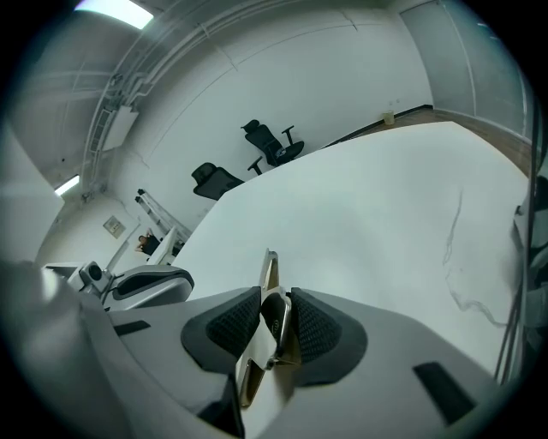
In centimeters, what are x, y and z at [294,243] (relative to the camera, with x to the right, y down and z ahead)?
(3.1, 3.2, 20.0)

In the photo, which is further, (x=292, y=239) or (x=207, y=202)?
(x=207, y=202)

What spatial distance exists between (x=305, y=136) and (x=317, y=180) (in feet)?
7.472

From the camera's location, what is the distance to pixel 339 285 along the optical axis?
125mm

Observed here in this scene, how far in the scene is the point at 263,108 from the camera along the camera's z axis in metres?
1.665

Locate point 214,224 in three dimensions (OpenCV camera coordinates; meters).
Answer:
(-0.217, 0.004, 0.439)

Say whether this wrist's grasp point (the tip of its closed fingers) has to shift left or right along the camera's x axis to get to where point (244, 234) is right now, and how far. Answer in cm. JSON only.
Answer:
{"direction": "left", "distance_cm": 6.4}

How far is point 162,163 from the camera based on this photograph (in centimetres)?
194.2

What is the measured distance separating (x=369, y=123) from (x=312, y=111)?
3.935 ft

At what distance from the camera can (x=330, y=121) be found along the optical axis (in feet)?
6.002

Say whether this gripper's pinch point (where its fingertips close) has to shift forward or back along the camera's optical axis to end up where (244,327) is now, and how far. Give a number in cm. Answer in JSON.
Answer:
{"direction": "back", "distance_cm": 3.5}

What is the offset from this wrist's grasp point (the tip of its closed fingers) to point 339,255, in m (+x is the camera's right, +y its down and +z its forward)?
(0.087, -0.012, 0.042)

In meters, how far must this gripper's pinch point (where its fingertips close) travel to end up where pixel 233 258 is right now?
0.172

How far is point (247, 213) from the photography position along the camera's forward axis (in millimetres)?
358

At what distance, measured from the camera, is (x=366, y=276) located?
0.377ft

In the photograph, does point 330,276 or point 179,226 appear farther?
point 179,226

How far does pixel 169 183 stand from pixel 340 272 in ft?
10.576

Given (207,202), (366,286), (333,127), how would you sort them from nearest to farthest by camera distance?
(366,286) < (333,127) < (207,202)

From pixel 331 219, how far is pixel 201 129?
8.438 ft

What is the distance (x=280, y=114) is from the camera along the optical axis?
5.725 feet

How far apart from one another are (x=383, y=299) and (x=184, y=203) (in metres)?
3.300

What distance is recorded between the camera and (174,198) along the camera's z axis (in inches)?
96.25

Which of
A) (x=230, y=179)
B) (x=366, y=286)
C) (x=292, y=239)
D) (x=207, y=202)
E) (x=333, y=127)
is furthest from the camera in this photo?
(x=207, y=202)

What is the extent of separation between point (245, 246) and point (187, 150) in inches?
103.03

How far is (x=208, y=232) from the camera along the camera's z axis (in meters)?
0.419

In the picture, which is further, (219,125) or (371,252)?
(219,125)

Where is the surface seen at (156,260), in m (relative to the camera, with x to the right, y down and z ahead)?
(-0.867, 0.272, 0.730)
